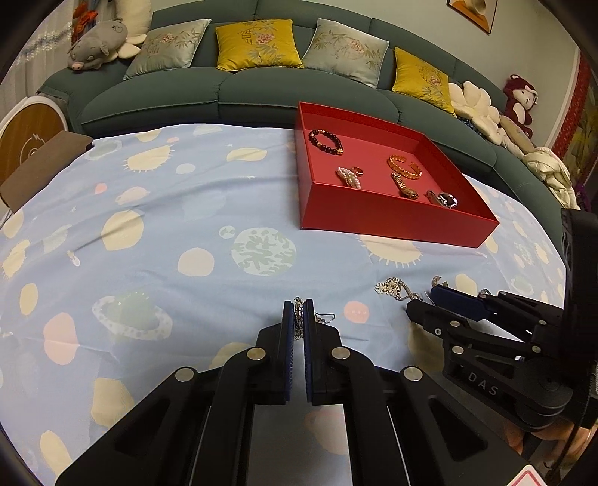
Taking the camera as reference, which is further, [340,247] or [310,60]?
[310,60]

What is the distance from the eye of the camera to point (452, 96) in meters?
0.973

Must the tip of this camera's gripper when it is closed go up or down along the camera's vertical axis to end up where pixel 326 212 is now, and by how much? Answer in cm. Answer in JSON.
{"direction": "up", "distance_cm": 6.6}

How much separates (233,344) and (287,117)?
2.645 ft

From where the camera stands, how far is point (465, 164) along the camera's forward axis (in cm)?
87.2

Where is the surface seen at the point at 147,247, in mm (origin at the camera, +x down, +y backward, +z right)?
(-3, -164, -127)

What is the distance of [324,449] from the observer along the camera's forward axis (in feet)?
0.321

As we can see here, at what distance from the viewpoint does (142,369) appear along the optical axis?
105 mm

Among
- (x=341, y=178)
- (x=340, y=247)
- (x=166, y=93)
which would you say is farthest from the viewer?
(x=166, y=93)

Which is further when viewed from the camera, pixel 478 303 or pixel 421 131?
pixel 421 131

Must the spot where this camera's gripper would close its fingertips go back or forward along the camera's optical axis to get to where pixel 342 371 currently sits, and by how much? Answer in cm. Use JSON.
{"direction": "back", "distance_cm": 5.7}

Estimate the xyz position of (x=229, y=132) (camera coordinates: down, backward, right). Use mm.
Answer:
(-182, -309, -109)

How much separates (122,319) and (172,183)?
15.4 centimetres

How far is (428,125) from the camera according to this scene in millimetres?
778

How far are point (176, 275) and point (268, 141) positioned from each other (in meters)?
0.234

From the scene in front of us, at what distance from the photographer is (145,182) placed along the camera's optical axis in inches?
8.35

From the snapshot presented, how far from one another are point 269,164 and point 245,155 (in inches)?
1.48

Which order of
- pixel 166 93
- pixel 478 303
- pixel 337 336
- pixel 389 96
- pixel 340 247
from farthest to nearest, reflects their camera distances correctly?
pixel 389 96, pixel 166 93, pixel 340 247, pixel 478 303, pixel 337 336

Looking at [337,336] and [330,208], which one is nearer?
[337,336]

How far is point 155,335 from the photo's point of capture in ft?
0.399

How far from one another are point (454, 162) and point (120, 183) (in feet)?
3.972

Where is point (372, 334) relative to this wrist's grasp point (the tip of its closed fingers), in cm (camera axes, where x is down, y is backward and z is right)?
(2.4, -2.1, 5.1)

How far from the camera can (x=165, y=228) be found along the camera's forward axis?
0.179 meters

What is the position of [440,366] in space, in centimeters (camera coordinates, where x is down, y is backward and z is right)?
(8.9, -13.9, 10.8)

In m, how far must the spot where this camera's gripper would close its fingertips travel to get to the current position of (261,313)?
0.032

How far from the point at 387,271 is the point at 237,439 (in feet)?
0.569

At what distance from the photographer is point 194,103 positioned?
0.650 meters
